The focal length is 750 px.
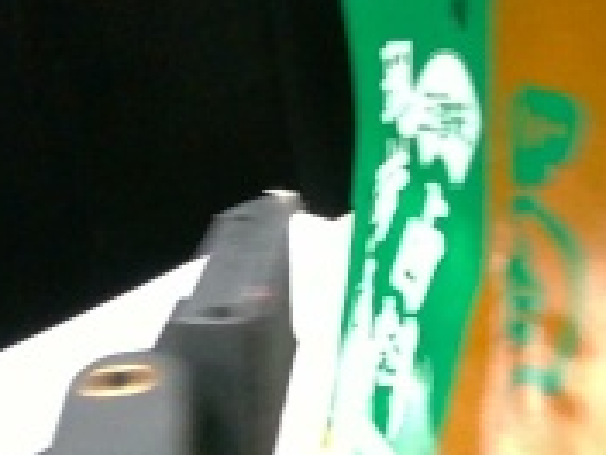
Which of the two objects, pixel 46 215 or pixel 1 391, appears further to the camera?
pixel 46 215

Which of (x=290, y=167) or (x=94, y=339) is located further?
(x=290, y=167)

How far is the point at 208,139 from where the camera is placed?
1261 millimetres

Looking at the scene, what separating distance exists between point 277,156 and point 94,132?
0.33 m

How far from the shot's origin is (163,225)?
1.25m

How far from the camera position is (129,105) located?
116.8cm

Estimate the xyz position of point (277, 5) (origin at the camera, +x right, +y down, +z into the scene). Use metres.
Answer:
(-0.042, -0.377, 1.279)

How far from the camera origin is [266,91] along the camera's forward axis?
4.283ft

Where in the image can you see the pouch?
[494,246]

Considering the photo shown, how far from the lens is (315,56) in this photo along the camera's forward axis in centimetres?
134.6

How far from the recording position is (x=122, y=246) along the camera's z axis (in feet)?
3.99

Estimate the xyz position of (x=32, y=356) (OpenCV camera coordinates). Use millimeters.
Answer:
(-167, 80, 478)

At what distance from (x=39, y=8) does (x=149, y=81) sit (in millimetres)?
187

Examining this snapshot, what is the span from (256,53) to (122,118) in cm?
25.9

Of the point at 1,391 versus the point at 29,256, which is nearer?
the point at 1,391

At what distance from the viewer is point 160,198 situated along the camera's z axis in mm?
1232

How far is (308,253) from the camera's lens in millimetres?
542

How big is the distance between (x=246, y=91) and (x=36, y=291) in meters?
0.46
